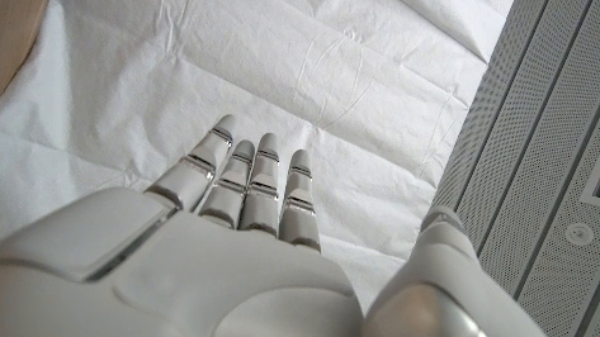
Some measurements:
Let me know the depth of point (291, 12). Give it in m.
0.564 meters

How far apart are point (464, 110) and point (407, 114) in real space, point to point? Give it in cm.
17.7 centimeters

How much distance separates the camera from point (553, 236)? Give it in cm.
104.7 centimeters

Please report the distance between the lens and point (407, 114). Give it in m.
0.669 meters

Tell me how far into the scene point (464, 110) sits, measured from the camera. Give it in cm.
72.1 centimeters

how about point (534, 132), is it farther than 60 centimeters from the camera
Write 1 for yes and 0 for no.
1

